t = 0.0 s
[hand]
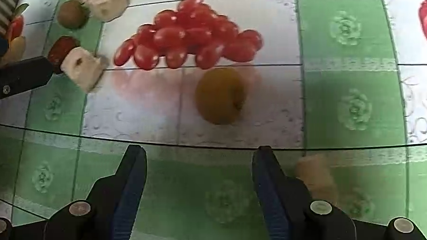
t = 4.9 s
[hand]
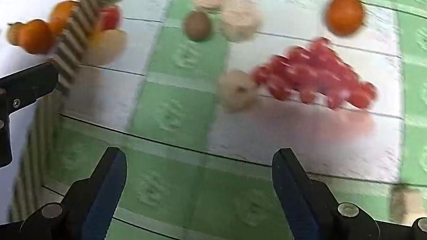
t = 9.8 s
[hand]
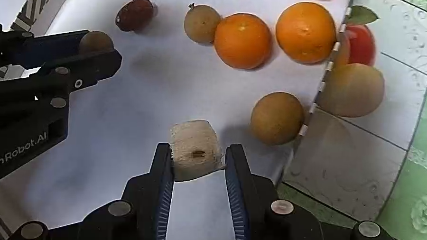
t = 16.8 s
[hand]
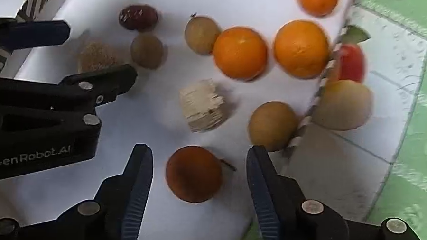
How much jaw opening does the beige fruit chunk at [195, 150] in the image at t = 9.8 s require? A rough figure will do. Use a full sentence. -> The beige fruit chunk at [195, 150] in the image at t = 9.8 s is approximately 19 mm in width.
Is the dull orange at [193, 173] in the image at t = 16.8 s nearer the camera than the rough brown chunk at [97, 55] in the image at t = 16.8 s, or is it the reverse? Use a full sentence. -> Comparing how far the dull orange at [193, 173] in the image at t = 16.8 s and the rough brown chunk at [97, 55] in the image at t = 16.8 s are from the camera, the nearer is the dull orange.
